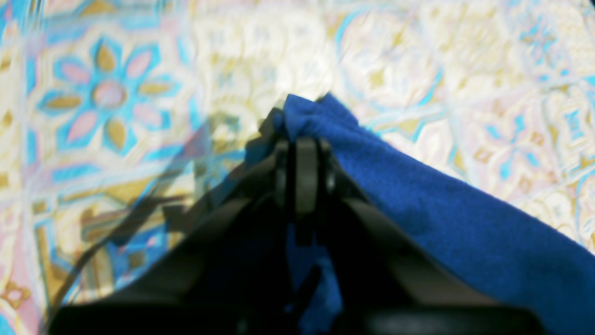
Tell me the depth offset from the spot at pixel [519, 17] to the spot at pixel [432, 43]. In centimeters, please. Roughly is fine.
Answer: -3
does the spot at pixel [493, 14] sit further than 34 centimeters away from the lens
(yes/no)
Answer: No
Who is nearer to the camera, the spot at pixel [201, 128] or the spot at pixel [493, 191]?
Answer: spot at pixel [201, 128]
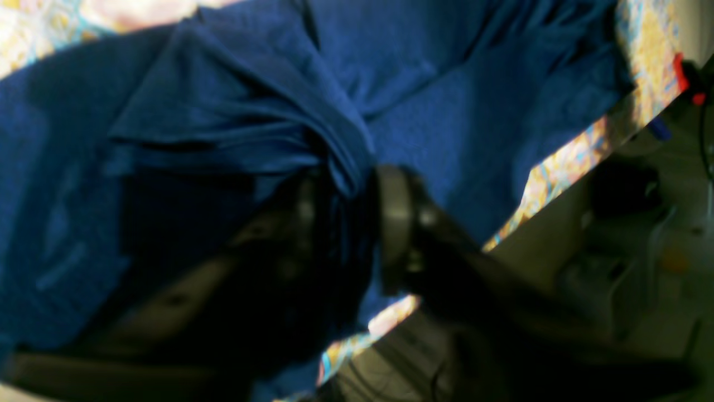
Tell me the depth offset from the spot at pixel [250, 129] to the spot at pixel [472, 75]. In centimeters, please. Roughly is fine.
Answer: 7
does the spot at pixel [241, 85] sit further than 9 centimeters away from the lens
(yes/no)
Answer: Yes
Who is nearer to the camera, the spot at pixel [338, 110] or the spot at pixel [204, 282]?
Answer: spot at pixel [204, 282]
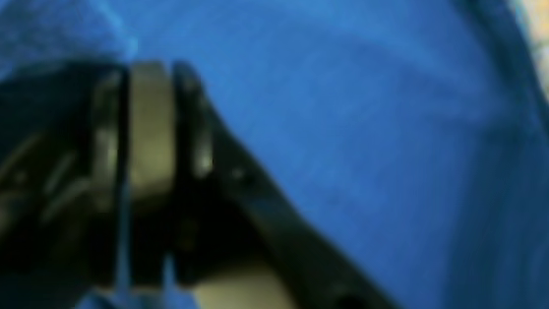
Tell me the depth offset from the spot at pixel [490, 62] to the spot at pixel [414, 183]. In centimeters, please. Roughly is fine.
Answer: -16
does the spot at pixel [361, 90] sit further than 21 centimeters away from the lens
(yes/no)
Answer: Yes
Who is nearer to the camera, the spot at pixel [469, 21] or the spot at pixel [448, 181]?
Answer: spot at pixel [448, 181]
